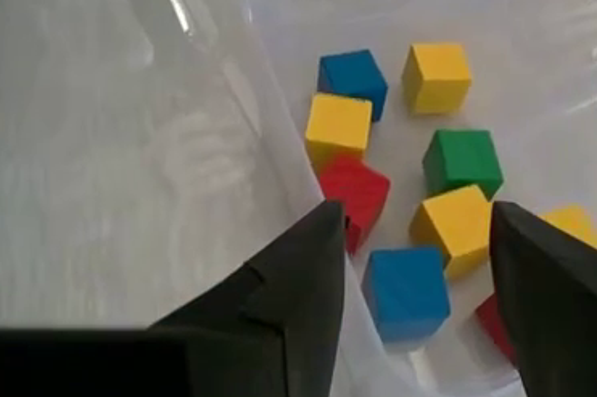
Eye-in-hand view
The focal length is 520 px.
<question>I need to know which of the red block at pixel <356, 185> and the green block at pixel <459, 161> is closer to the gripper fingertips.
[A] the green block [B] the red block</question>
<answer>B</answer>
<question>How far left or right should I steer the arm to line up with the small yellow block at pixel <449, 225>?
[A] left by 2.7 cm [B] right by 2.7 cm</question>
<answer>B</answer>
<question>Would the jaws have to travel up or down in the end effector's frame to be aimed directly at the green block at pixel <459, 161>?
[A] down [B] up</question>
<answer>A</answer>
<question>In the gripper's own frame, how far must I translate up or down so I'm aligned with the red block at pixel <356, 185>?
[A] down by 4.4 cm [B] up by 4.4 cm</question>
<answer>A</answer>
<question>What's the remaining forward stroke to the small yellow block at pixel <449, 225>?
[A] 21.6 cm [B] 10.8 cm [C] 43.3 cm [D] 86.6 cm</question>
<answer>B</answer>
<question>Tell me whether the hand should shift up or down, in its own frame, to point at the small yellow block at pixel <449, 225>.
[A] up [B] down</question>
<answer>B</answer>
